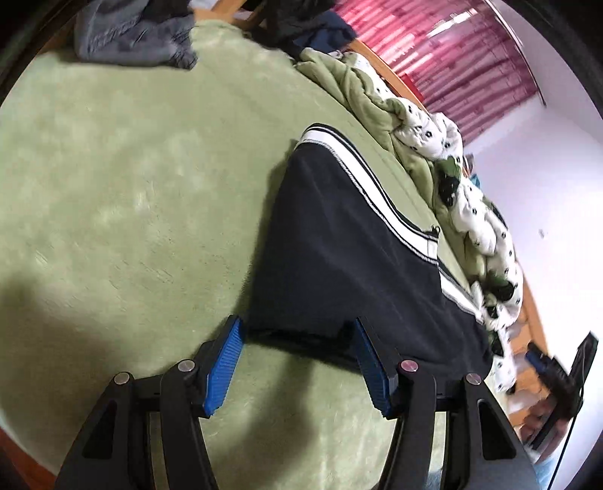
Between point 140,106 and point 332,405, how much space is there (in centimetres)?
26.3

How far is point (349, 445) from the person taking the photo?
0.12 metres

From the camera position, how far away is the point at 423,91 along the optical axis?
5.243 ft

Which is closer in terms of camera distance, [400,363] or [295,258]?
[400,363]

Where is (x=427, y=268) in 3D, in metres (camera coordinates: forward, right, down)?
(0.289, 0.181, 0.010)

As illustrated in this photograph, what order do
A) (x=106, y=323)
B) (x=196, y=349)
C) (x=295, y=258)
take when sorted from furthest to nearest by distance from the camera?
(x=295, y=258) → (x=196, y=349) → (x=106, y=323)

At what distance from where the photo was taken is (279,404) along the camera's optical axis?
0.11 m

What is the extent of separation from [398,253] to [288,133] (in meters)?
0.20

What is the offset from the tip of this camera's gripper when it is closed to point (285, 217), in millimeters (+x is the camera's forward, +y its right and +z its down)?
(25, -8, -65)

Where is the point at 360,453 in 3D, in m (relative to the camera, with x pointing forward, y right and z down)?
(0.119, 0.045, 0.137)

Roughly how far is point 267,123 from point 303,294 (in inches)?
8.58

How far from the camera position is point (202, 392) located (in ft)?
0.20

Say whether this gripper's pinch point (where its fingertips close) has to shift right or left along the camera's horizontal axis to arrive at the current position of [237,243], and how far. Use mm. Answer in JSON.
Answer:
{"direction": "left", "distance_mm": 36}

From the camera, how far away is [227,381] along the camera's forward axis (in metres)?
0.08

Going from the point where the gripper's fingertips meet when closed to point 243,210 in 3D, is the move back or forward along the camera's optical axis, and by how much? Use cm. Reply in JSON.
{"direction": "forward", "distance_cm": 2.3}

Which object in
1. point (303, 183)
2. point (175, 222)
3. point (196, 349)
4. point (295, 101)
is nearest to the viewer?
point (196, 349)

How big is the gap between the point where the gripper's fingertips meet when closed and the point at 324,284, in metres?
0.03

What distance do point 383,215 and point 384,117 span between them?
1.908ft

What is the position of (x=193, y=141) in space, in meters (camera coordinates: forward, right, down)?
(0.149, -0.081, -0.093)

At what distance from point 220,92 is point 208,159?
14.0 centimetres

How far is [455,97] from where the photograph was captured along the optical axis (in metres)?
1.53

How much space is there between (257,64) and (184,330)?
1.693 feet

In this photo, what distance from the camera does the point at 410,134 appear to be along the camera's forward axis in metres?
0.66

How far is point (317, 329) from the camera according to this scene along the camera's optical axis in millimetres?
122

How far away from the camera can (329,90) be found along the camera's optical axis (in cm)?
60.0

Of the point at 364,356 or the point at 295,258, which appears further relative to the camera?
the point at 295,258

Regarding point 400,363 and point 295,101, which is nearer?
point 400,363
